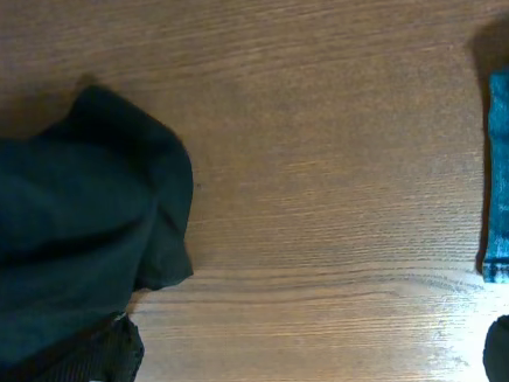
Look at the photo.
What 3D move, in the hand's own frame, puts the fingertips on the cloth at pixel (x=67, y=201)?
left by 5.7 in, down by 0.9 in, forward by 5.0 in
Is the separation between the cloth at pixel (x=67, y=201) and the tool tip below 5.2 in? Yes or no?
no
